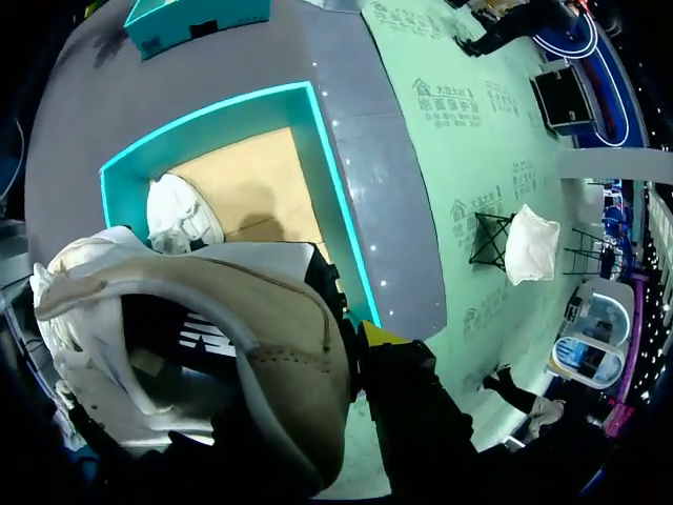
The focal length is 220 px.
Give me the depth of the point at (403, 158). 1.29 meters from the camera.
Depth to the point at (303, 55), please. 0.33 meters from the camera.
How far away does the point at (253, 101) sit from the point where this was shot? The camera is 0.21 meters from the point at (253, 101).
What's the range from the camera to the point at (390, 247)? Looks like 1.32 meters.
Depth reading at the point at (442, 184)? 1.42 meters, roughly.
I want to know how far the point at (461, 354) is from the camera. It's 1.75 meters away.
